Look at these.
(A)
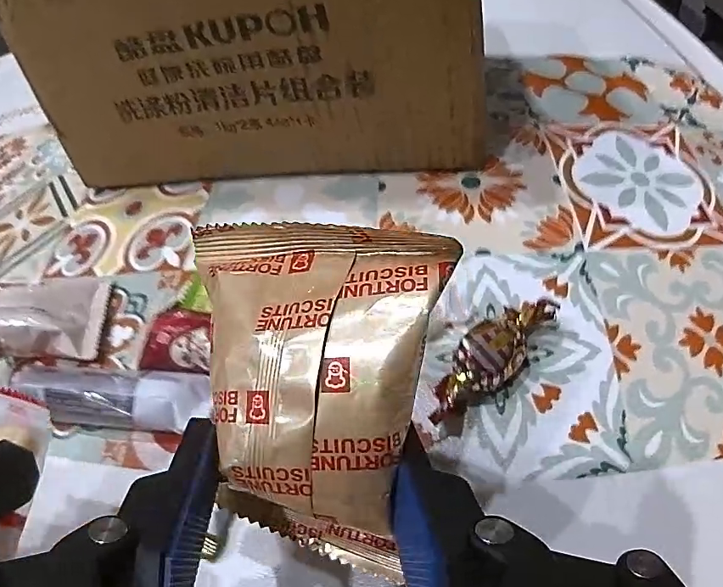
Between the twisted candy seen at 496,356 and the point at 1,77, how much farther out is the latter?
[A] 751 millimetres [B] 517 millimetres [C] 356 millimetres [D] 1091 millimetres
C
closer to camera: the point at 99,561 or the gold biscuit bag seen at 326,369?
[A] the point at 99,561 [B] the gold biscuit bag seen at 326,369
A
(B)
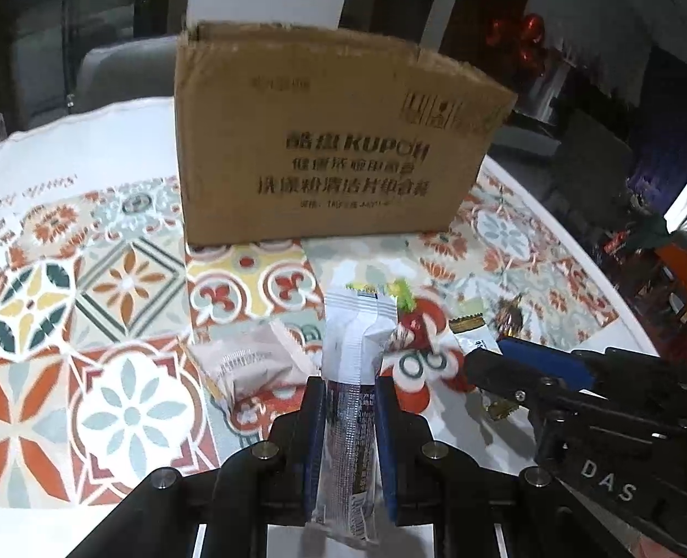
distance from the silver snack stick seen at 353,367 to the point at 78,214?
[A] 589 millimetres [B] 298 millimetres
B
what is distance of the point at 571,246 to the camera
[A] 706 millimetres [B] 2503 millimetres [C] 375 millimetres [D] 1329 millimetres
C
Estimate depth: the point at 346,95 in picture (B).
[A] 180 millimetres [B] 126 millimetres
A
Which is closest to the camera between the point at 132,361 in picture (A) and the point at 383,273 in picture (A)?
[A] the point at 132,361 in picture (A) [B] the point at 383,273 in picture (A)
B
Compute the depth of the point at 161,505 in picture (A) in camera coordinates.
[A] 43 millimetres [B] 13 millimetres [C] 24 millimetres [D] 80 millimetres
D
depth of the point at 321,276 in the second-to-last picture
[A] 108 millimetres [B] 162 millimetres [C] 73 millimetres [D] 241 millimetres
A
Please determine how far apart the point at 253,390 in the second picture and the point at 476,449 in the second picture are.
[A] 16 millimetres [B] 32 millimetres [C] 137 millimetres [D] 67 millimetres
C
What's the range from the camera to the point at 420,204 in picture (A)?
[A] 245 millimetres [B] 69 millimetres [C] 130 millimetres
A
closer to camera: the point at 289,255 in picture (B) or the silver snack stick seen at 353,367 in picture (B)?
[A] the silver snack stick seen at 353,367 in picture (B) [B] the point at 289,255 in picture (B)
A
